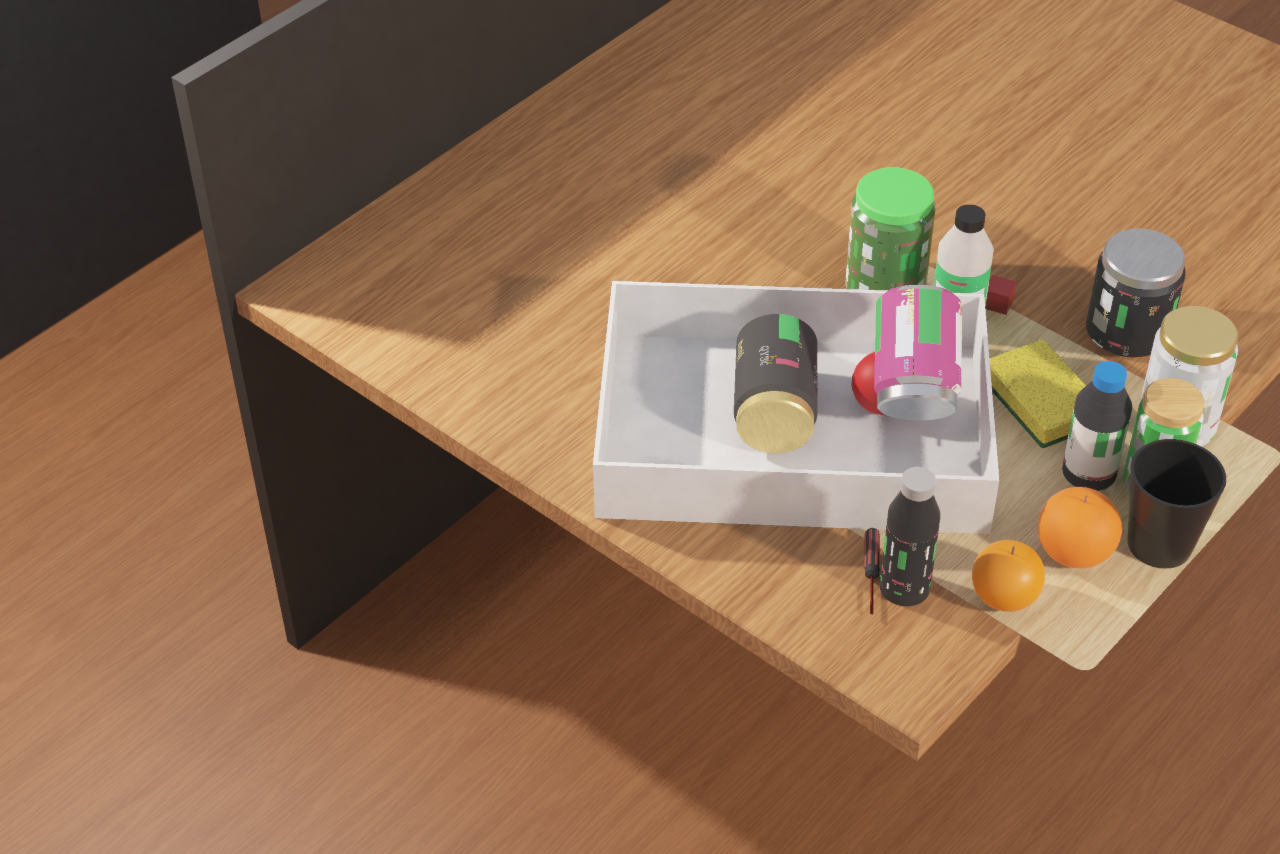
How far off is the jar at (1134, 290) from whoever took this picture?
2.10 m.
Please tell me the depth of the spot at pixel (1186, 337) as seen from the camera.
1.99 m.
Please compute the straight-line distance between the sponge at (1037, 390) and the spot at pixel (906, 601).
0.30 m.
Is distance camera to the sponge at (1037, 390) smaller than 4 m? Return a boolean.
True
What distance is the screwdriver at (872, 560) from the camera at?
1.95 m.
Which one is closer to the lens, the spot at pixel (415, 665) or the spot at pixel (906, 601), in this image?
The spot at pixel (906, 601).
